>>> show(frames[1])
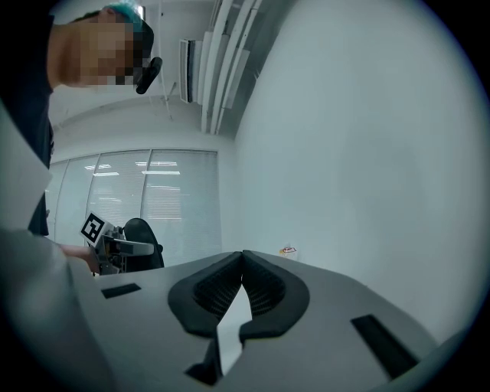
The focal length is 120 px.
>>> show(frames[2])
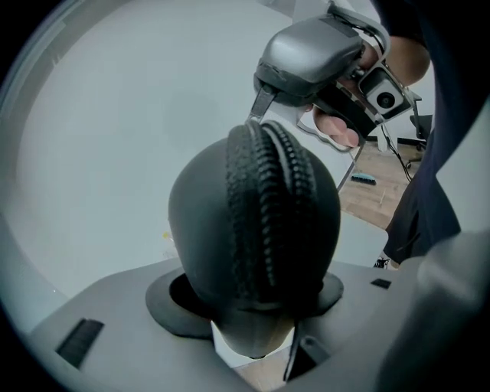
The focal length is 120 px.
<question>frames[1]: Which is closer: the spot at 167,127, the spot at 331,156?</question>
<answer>The spot at 331,156 is the nearer one.</answer>
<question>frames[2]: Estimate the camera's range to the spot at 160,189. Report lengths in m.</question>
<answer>Around 0.49 metres.</answer>
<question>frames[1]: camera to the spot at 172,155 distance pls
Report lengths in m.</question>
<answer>Maybe 1.68 metres.</answer>
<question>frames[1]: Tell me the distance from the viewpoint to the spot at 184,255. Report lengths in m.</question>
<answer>1.33 metres from the camera.</answer>
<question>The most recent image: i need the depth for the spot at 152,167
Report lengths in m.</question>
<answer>Around 0.45 metres.</answer>
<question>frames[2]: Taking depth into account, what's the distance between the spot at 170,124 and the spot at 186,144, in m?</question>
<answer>Around 0.13 metres, point to point.</answer>
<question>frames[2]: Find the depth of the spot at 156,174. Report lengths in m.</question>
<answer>That's 0.46 metres.</answer>
